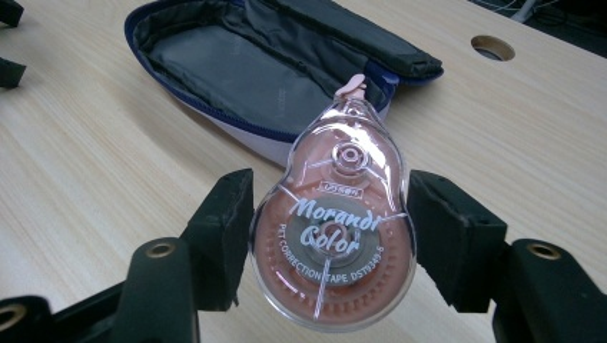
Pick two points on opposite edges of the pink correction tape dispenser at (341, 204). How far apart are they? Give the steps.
Physical size ~ 4.4 cm
Edges: (254, 216), (402, 196)
Size in pixels = sqrt((402 - 254)**2 + (216 - 196)**2) = 149 px
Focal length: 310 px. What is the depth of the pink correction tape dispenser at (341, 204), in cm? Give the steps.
Depth = focal length * physical size / size in pixels = 310 * 4.4 / 149 = 9.2 cm
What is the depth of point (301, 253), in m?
0.085
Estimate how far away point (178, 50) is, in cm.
28.5
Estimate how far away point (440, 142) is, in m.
0.261
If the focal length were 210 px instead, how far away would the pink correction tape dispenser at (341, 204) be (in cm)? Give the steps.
Depth = focal length * physical size / size in pixels = 210 * 4.4 / 149 = 6.2 cm
